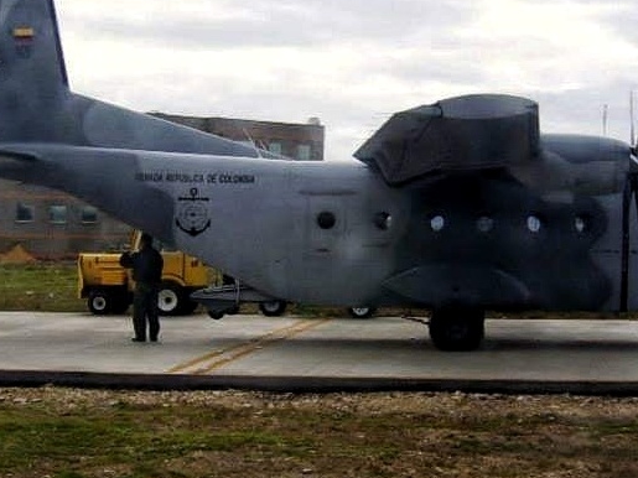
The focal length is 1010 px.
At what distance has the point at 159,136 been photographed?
1892 centimetres

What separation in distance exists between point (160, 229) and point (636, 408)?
9.14 metres

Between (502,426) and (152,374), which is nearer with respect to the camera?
(502,426)

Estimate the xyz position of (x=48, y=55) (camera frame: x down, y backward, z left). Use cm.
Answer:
(-334, -1852, 488)

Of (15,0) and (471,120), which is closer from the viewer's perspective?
(471,120)

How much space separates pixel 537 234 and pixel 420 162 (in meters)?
2.43

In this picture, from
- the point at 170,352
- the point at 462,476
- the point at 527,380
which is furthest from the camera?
the point at 170,352

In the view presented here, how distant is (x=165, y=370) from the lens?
13.8 metres

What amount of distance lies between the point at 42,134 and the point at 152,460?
1039 cm

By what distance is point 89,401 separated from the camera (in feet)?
39.9

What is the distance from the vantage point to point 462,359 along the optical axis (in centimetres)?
1549

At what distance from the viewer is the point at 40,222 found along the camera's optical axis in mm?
66324

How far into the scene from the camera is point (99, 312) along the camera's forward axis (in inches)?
928

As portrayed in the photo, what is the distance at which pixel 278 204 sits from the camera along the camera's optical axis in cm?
1739

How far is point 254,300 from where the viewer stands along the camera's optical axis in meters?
17.6

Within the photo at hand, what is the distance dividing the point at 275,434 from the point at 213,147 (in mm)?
9760

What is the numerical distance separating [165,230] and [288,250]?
222 cm

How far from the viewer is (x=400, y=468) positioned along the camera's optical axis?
889 centimetres

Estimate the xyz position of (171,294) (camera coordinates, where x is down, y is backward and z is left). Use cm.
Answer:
(126, -2356, 338)

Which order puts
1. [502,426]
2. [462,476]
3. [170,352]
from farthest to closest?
[170,352], [502,426], [462,476]

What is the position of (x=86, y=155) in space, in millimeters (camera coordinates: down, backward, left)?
(-1467, -17904, 4063)

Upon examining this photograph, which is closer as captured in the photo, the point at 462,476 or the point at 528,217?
the point at 462,476

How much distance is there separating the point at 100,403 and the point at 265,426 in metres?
2.39
